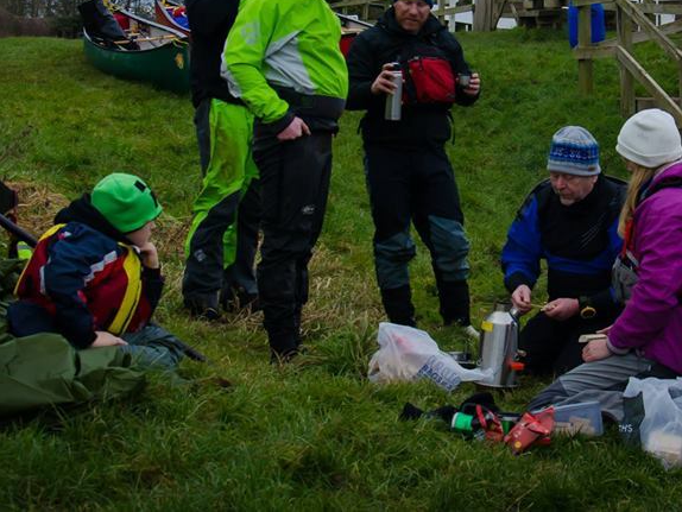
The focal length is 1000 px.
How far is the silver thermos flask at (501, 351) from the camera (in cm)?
459.0
